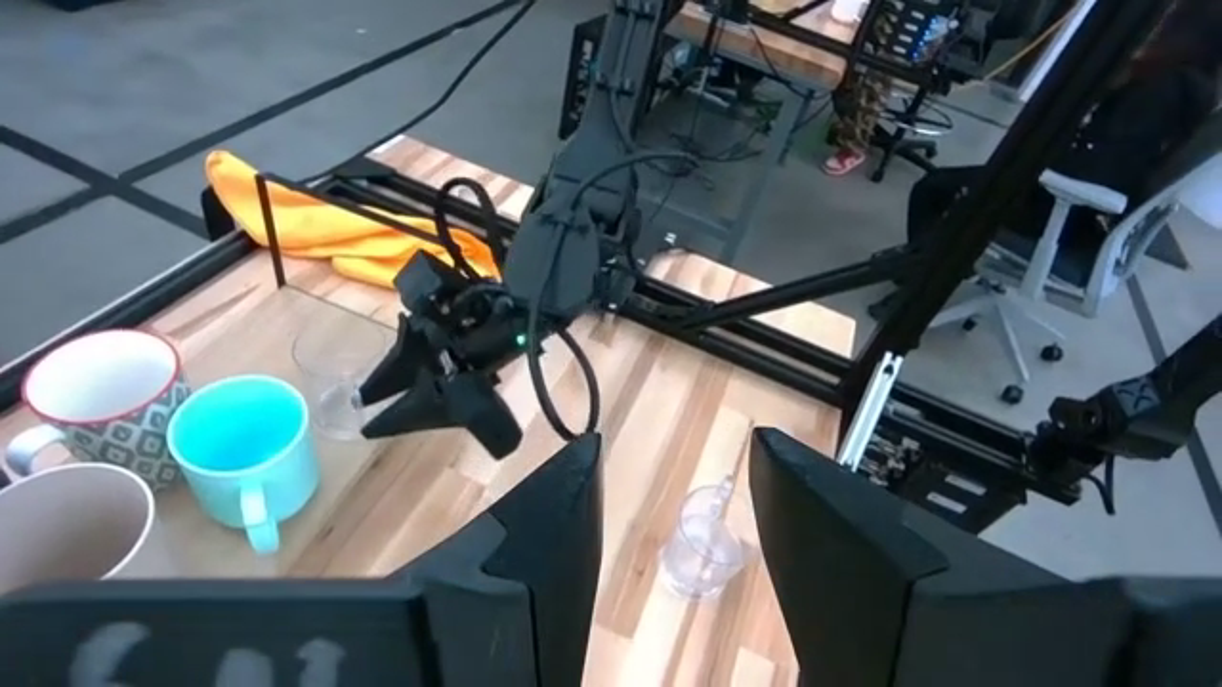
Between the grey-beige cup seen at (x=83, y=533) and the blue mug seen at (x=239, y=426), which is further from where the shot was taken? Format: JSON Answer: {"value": "blue mug"}
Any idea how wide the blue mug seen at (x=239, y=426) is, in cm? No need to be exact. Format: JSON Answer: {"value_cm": 11}
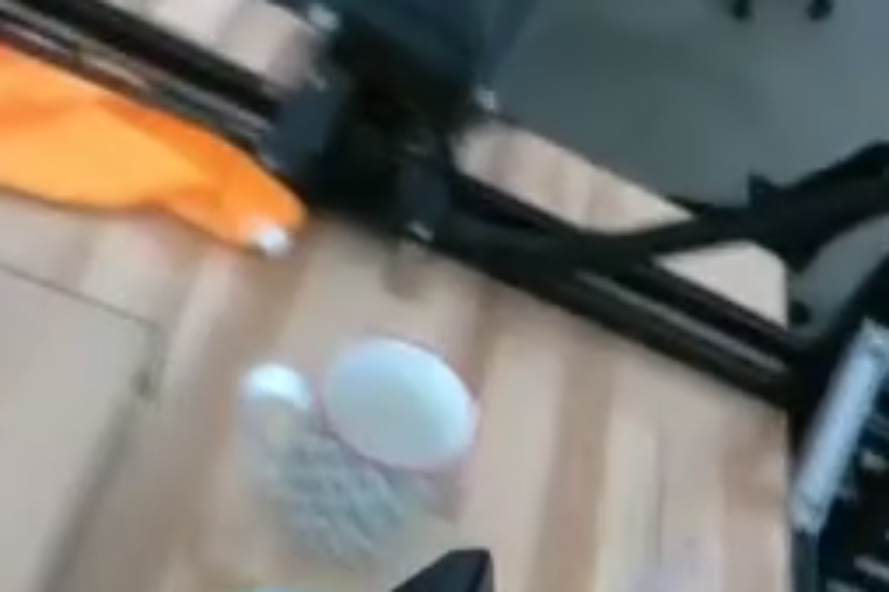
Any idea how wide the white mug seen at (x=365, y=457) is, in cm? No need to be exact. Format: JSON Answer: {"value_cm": 11}
